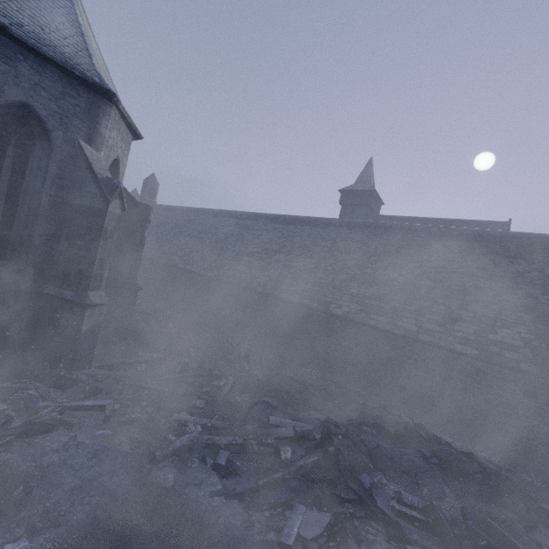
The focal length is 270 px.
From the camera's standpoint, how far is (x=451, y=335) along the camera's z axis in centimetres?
1048

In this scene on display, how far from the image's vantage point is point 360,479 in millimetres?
5305

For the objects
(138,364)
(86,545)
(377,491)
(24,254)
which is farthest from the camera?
(138,364)

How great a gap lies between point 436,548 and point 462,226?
28.2m

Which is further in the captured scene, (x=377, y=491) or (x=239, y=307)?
(x=239, y=307)

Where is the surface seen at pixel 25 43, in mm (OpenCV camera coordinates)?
(-5174, -4800, 5699)

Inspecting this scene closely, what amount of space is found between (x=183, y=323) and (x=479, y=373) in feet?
41.0

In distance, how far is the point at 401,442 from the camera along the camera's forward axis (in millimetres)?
7348

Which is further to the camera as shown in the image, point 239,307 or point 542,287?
point 239,307

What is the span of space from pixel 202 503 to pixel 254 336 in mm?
10850

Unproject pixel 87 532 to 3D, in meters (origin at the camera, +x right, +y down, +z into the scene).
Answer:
(-2.39, 3.29, 3.50)

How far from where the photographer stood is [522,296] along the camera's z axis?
11180 millimetres

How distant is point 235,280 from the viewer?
16.8m

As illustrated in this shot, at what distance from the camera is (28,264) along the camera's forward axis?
21.7ft

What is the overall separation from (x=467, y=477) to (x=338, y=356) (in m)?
6.56

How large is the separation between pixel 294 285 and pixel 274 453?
9942mm

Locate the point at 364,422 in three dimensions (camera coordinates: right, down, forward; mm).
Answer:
(2510, 4104, 7613)

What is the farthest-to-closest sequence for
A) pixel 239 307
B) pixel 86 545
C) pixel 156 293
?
pixel 156 293, pixel 239 307, pixel 86 545

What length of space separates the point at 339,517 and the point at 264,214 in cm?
2204

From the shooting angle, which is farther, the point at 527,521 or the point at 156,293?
the point at 156,293

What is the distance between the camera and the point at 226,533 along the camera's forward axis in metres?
4.13

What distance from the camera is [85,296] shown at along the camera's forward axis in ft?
22.0

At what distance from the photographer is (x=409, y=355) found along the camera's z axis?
1095 centimetres
